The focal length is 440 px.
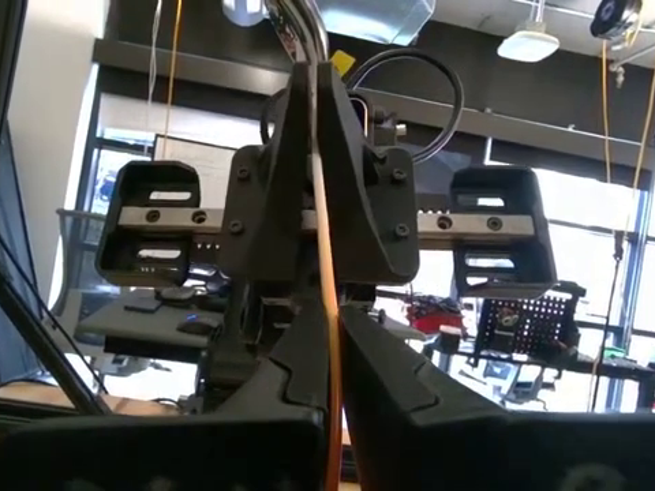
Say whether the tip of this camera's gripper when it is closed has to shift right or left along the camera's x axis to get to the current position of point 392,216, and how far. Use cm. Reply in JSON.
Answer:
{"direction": "right", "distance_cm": 2.1}

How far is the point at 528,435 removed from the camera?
0.036 m

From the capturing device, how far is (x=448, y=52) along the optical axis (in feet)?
11.778

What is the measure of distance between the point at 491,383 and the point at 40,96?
388.1 cm

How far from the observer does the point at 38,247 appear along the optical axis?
3.032m

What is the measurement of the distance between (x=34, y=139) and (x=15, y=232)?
775mm

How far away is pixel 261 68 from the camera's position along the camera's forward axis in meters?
3.466

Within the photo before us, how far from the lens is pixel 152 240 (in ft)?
0.626

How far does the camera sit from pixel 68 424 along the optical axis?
3.2cm

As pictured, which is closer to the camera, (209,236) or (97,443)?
(97,443)

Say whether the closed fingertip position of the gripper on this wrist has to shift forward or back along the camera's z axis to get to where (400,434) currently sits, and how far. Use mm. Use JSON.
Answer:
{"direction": "back", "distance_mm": 49}

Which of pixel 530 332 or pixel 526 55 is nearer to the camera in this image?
pixel 530 332

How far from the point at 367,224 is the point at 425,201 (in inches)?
2.61

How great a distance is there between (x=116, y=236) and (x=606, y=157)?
14.093 feet

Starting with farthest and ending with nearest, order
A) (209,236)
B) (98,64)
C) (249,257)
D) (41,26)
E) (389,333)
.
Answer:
(98,64)
(41,26)
(209,236)
(249,257)
(389,333)

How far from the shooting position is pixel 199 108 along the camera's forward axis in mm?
3476

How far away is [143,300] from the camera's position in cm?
120.6

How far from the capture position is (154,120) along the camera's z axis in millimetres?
3421

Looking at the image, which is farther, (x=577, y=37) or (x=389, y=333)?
(x=577, y=37)

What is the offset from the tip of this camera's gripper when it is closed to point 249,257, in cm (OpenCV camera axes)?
(-3.2, -1.4, 4.7)

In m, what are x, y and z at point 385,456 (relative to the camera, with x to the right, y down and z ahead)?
(0.009, 0.032, 0.067)

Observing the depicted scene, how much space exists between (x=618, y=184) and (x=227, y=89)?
3.314 metres

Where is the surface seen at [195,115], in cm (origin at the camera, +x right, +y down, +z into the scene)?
(-106.3, -104.9, 347.5)

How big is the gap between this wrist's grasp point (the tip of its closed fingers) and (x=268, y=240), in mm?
51

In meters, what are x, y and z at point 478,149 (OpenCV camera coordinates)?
(1.210, -0.779, 3.642)

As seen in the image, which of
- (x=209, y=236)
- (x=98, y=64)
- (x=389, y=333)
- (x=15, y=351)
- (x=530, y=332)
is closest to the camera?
(x=389, y=333)

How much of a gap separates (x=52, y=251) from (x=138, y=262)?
3.485m
